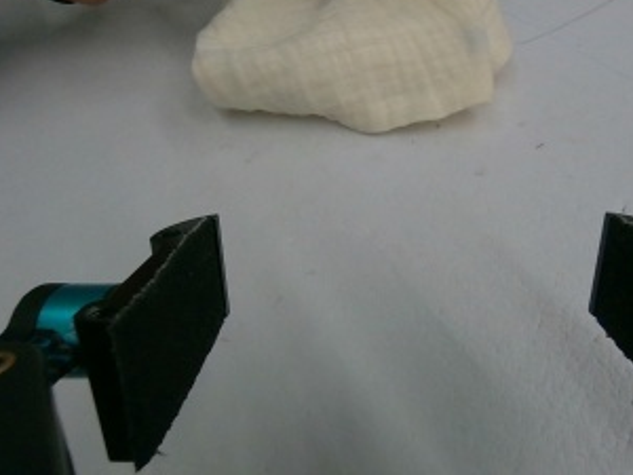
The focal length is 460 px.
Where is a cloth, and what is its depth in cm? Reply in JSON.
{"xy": [357, 53], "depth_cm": 18.7}
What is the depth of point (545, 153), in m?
0.192
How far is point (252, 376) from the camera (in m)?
0.133
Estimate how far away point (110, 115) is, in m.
0.204
